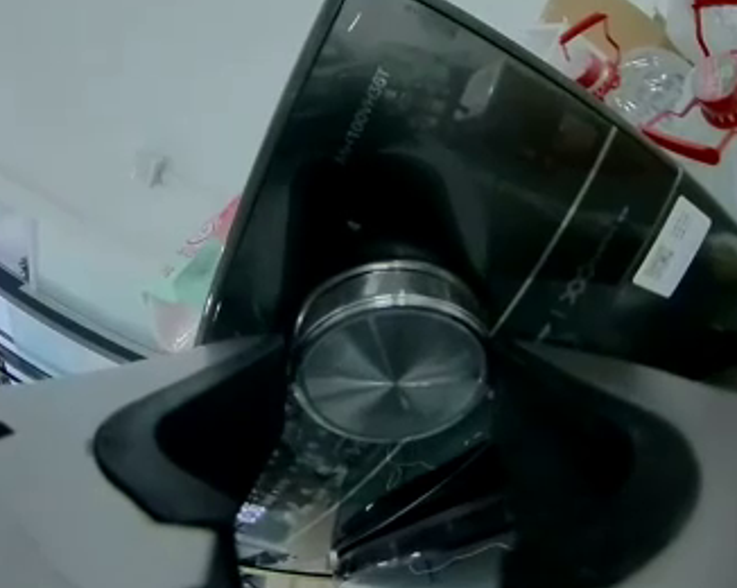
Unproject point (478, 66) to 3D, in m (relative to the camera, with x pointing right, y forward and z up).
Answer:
(0.029, 0.071, 0.057)

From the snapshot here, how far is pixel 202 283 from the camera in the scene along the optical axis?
0.927ft

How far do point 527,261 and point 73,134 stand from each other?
1168mm

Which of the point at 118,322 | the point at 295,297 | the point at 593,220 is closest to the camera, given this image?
the point at 593,220

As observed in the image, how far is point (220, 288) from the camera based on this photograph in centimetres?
10.8

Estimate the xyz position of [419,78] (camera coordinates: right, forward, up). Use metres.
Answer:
(0.013, 0.073, 0.054)

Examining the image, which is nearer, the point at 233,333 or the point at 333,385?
the point at 333,385

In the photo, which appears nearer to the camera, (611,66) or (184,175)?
(611,66)

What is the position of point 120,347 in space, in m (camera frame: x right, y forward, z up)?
(-1.193, 1.538, -0.327)

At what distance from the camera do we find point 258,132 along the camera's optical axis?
29.76 inches

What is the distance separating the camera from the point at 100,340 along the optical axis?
1521mm

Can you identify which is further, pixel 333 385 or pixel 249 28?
pixel 249 28

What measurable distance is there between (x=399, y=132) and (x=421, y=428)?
0.305 feet

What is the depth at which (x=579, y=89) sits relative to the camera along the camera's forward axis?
0.245 feet

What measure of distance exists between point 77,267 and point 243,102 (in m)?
0.903

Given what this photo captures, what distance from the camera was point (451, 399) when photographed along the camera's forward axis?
10.6 cm

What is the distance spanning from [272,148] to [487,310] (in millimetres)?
92

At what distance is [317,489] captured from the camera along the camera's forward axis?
184mm

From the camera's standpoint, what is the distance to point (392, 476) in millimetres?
167

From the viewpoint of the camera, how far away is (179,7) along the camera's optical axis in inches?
21.34

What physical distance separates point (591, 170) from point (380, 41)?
0.242 ft

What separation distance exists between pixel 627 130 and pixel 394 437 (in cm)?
12.4

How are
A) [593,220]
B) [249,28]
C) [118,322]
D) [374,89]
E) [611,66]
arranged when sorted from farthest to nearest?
[118,322] > [249,28] > [611,66] > [593,220] > [374,89]
